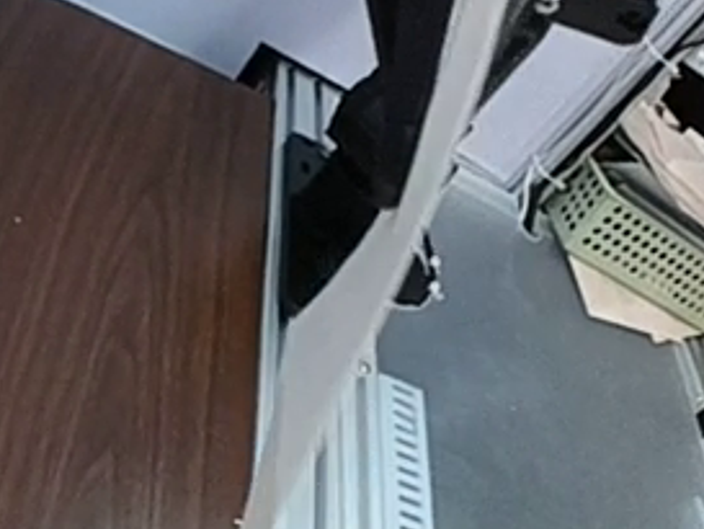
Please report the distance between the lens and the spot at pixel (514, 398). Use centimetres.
67.5 centimeters
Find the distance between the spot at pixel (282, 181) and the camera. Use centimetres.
67.4 centimeters
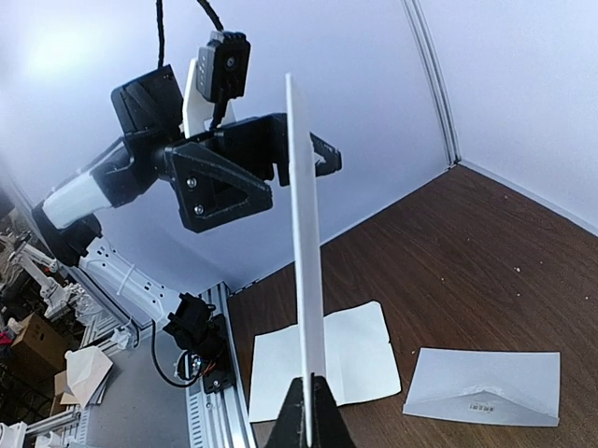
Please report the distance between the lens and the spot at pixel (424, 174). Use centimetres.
83.8 centimeters
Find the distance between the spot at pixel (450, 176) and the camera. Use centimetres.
75.2 centimeters
